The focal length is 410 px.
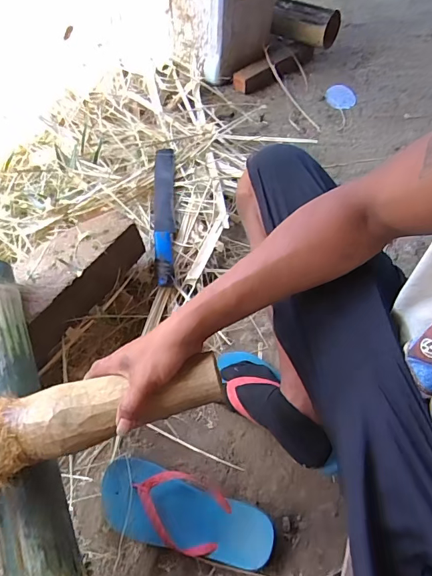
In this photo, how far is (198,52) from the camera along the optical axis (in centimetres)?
124.9

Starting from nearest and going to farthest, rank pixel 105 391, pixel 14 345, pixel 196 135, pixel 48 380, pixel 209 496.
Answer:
pixel 105 391 → pixel 14 345 → pixel 209 496 → pixel 48 380 → pixel 196 135

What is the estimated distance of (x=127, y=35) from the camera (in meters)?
1.30

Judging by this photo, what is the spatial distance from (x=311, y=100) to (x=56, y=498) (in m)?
1.23

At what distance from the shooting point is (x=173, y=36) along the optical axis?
1.25 m

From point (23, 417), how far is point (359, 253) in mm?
396

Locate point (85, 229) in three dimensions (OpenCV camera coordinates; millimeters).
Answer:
(-239, -108, 758)

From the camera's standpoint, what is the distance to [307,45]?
4.420ft

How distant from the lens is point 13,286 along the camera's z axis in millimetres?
637

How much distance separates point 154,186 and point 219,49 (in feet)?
1.72

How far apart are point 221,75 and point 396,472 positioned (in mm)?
1225

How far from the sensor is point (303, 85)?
130.0 cm

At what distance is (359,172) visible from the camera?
1119 millimetres

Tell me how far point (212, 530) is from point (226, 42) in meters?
1.31

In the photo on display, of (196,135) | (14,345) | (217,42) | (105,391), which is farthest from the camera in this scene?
(217,42)

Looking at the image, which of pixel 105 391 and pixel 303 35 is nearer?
pixel 105 391

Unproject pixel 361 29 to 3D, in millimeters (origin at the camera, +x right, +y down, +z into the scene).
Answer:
(542, -962, 1497)

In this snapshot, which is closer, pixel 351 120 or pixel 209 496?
pixel 209 496

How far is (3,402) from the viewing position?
1.525ft

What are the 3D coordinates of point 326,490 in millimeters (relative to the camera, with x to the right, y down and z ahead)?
(182, 335, 689)

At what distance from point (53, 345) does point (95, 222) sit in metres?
0.24

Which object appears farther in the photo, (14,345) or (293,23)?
(293,23)

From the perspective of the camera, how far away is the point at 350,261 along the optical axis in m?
0.44
